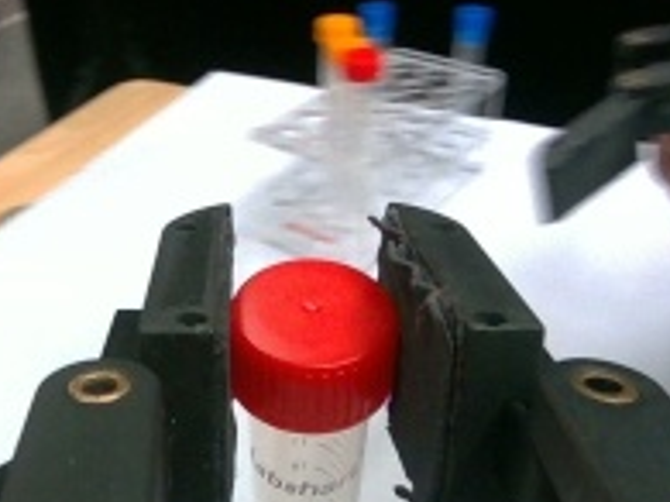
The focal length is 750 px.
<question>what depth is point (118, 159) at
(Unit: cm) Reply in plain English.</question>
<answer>That's 53.8 cm.</answer>
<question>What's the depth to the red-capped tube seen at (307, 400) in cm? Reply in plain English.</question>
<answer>8.8 cm or so.</answer>
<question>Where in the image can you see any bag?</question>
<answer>I don't see the bag anywhere in the frame.</answer>
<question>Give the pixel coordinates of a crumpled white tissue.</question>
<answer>I can't see the crumpled white tissue here.</answer>
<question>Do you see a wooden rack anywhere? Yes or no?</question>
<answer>no</answer>
